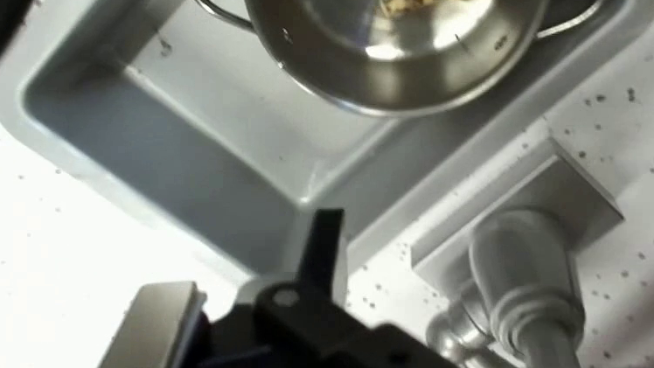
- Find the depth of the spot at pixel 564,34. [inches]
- It's roughly 10.5 inches from the lens.
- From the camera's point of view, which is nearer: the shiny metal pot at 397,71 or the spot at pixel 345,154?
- the shiny metal pot at 397,71
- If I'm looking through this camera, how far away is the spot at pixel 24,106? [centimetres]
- The depth is 29.7 centimetres.
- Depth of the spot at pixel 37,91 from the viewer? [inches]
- Its depth is about 11.8 inches.
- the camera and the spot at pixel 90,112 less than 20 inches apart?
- yes
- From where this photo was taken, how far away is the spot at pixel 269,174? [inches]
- 15.2 inches.
